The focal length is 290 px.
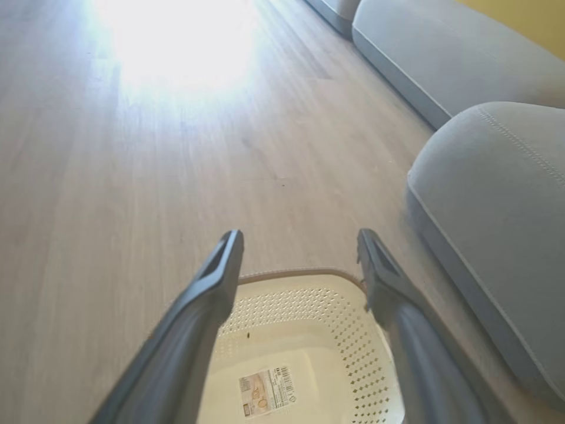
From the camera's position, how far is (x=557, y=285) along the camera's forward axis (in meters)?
0.403

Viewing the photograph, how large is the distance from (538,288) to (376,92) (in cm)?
106.3

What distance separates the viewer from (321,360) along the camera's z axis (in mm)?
493

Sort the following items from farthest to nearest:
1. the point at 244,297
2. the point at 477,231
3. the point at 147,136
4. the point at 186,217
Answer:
the point at 147,136
the point at 186,217
the point at 477,231
the point at 244,297

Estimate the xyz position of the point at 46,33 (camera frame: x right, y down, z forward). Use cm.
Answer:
(-82.5, -62.3, 102.4)

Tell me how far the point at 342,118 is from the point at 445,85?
1.309ft

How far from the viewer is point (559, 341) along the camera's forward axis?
15.86 inches

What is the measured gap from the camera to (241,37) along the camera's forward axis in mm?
1339

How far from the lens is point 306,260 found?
62.5 centimetres

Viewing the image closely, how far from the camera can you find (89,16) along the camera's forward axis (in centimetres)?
117.0

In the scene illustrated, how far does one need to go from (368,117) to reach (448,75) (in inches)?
12.46

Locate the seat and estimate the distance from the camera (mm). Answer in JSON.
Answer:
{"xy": [522, 235], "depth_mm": 447}

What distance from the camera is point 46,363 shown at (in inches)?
17.36

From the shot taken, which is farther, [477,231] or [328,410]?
[477,231]

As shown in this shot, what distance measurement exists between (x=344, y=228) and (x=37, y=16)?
4.527 feet

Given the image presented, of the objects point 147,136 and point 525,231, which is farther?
point 147,136

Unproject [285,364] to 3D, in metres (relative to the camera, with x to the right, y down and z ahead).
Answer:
(0.005, 0.251, 0.483)

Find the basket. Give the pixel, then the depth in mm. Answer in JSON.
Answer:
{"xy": [299, 312], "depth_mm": 498}

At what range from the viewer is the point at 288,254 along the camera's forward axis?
2.056 feet
